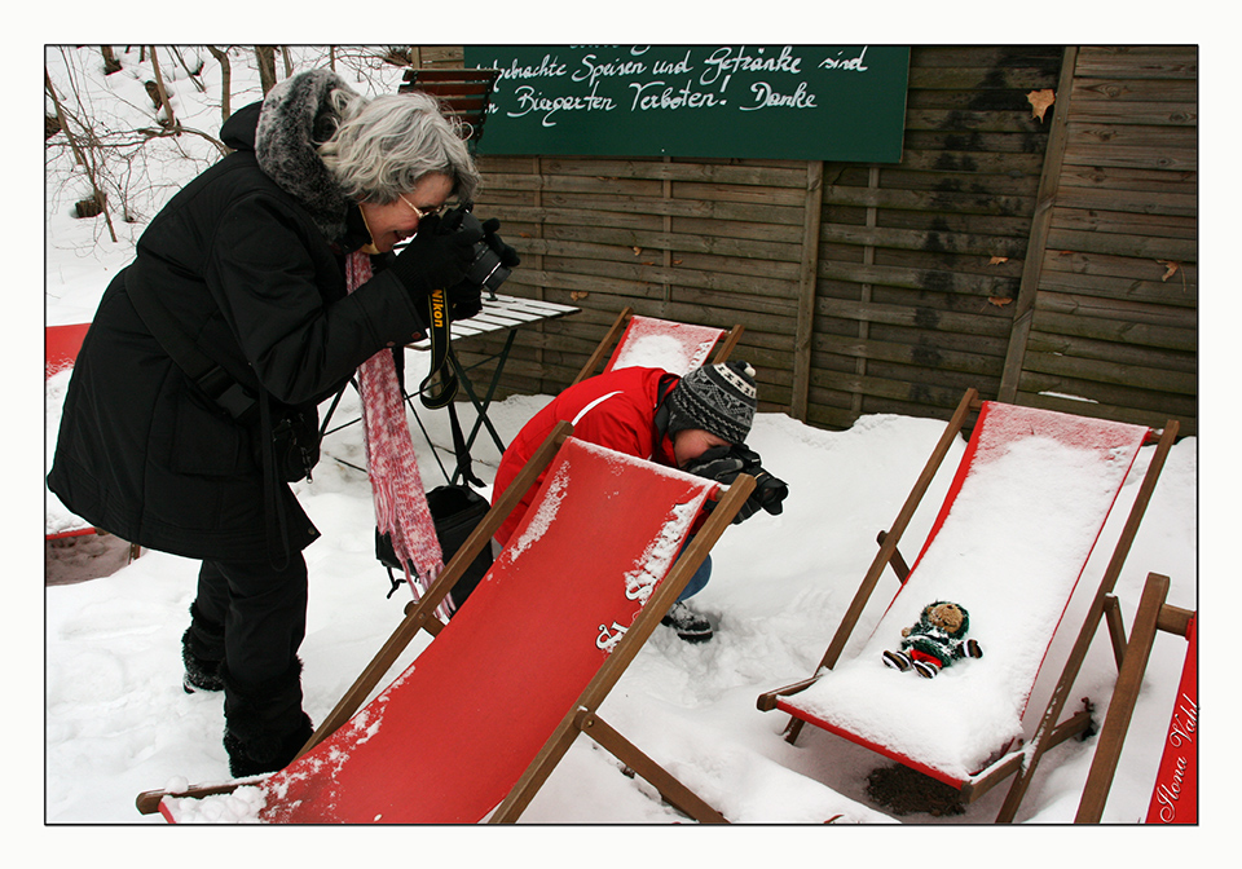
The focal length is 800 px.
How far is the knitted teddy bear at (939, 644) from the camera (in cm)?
255.7
